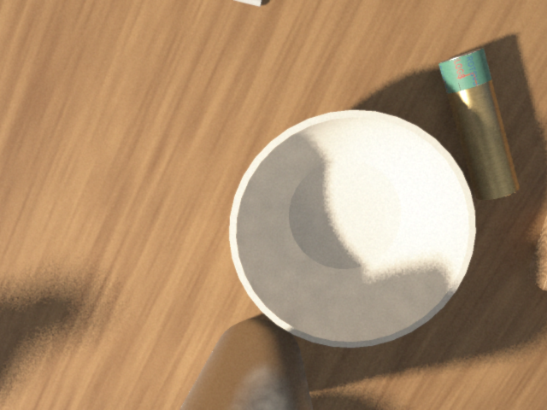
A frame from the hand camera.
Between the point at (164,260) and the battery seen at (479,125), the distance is 6.8 inches.
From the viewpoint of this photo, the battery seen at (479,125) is 9.3 inches away.
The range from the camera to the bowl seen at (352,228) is 10.5 inches.
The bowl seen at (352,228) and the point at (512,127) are 3.8 inches apart.
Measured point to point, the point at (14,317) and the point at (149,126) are 5.2 inches apart.
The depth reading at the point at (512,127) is 10.0 inches.
